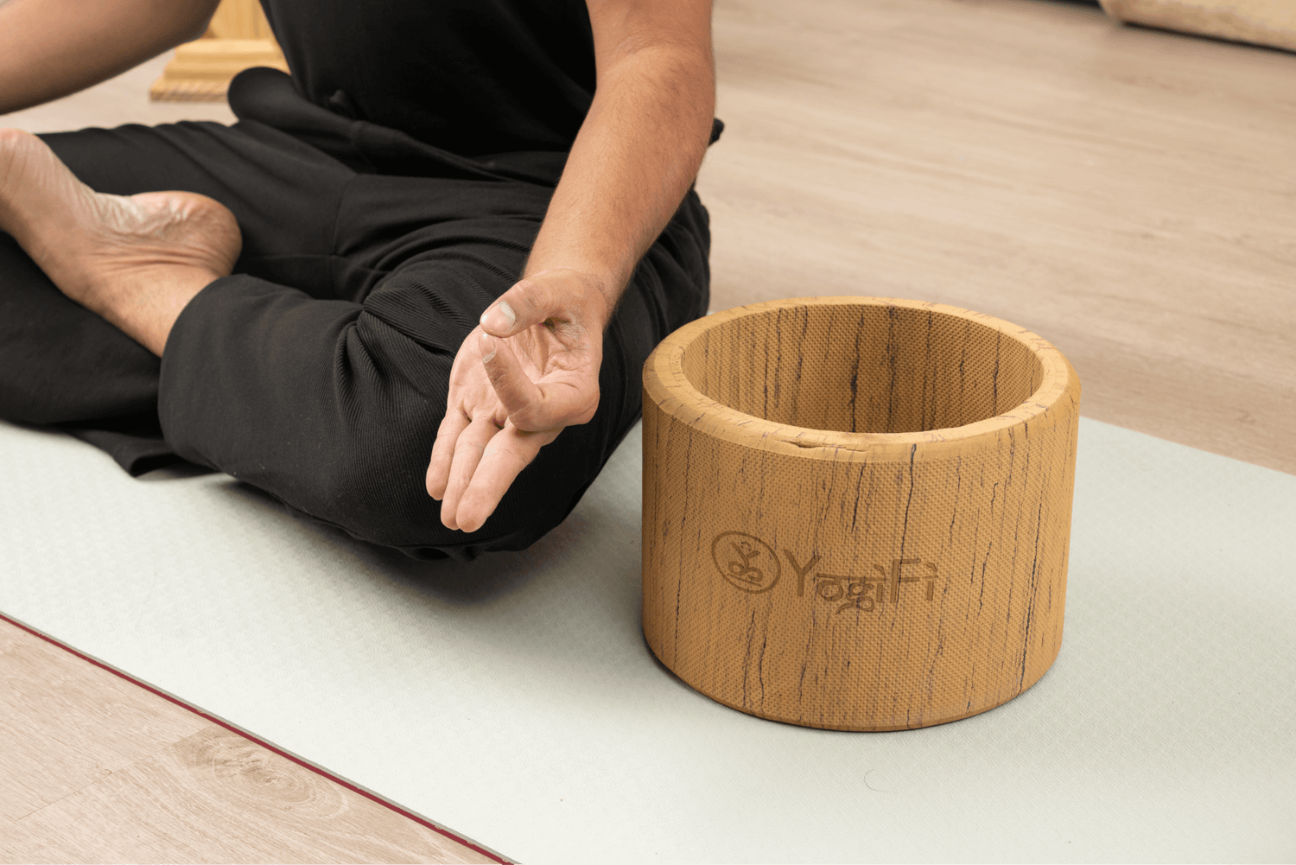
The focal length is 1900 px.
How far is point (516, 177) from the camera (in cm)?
118.2
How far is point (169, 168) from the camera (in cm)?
128.2
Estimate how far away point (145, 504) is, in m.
1.126
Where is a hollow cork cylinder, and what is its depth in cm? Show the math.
Position in the image: (857, 512)
Opposite edges: (643, 499), (1067, 519)
Apparent size = √((1067 - 643)² + (519 - 499)²) = 424 px
True size ≈ 20.5 cm
Depth = focal length × true size / apparent size = 1900 × 20.5 / 424 = 91.9 cm
